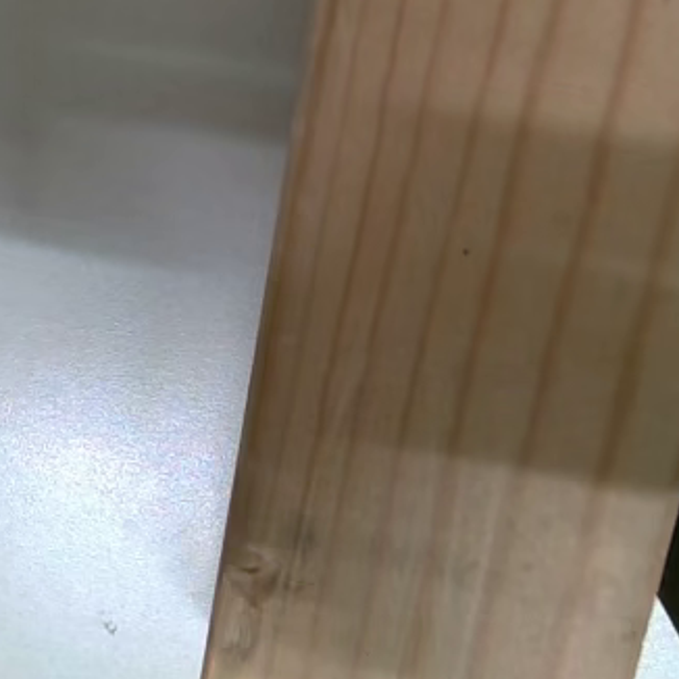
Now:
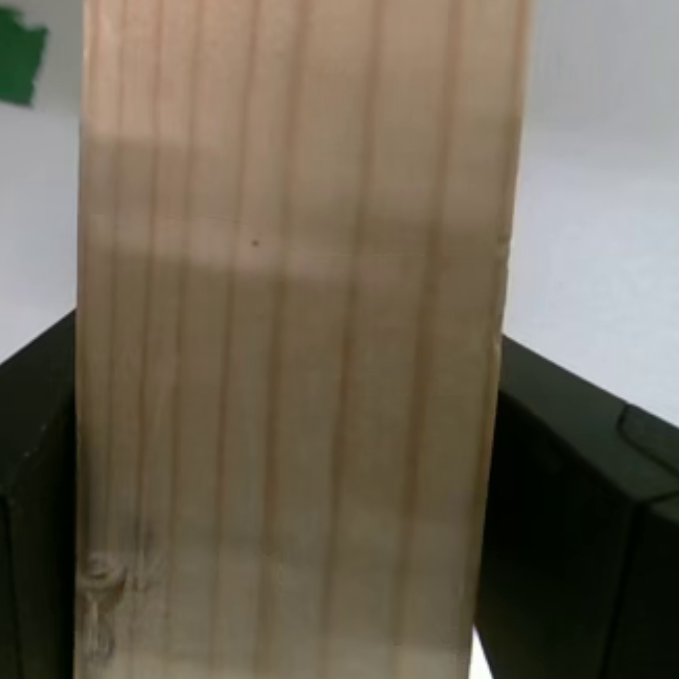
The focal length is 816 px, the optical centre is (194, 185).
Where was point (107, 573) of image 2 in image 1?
moved
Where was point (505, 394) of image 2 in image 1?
on the gripper
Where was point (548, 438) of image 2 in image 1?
on the gripper
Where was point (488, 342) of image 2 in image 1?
on the gripper
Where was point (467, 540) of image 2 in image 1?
on the gripper
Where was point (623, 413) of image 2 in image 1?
on the gripper
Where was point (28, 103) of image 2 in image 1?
out of view
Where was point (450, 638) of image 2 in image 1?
moved
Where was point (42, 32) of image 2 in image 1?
out of view
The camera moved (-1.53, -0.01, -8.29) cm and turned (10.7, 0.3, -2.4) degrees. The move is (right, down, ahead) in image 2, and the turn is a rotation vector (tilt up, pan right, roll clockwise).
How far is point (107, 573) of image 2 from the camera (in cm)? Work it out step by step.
Match in image 1: it moved, so can't triangulate
Depth ≈ 7.3 cm
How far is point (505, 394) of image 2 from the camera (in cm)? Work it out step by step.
Match in image 1: it moves with the camera, so can't triangulate
Depth ≈ 7.7 cm
